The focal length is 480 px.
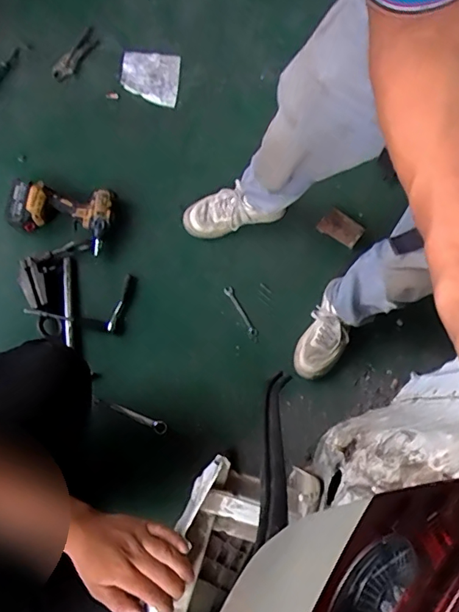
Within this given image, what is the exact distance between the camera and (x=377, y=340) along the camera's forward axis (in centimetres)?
119.0

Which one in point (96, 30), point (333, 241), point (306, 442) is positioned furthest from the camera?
point (96, 30)

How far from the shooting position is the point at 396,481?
0.432m

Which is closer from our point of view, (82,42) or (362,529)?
(362,529)

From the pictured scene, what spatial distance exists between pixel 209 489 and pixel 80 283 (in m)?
0.725

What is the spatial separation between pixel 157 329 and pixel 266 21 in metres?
0.943

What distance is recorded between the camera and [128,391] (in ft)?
3.780

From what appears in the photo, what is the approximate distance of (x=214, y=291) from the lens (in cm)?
118.4

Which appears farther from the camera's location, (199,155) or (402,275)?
(199,155)

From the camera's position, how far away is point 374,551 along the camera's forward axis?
272 mm

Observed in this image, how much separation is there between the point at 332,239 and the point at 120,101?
67.9cm

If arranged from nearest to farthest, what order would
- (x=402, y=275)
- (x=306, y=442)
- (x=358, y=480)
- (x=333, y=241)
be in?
(x=358, y=480) < (x=402, y=275) < (x=306, y=442) < (x=333, y=241)

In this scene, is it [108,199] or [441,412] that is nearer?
[441,412]

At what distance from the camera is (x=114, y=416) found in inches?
44.32

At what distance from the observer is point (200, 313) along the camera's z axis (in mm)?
1176

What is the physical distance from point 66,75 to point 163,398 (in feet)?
2.864

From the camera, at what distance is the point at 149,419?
1.131 meters

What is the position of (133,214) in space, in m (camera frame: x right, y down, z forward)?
(-0.247, -0.236, 1.246)

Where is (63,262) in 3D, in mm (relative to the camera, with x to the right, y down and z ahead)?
(-416, -109, 1213)

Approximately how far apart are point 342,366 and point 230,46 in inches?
36.76

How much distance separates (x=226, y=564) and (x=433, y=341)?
72.0 cm

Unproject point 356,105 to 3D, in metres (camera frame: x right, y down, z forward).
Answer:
(0.158, -0.249, 0.591)

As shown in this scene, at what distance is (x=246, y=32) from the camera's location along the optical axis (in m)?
1.380
